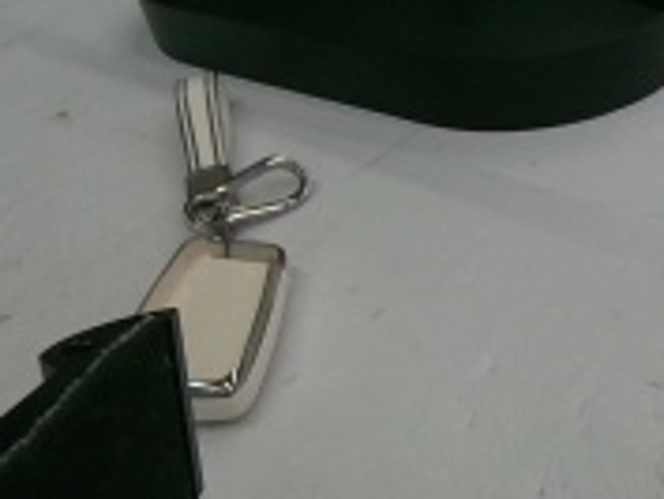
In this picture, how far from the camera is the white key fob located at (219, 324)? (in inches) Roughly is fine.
10 in
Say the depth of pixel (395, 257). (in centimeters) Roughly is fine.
26 cm
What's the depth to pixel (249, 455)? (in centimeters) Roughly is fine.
21 cm
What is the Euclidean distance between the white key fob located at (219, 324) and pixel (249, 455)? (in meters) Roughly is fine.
0.05 m
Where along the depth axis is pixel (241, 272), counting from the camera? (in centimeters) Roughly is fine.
27 cm
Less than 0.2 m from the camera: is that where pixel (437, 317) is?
nope
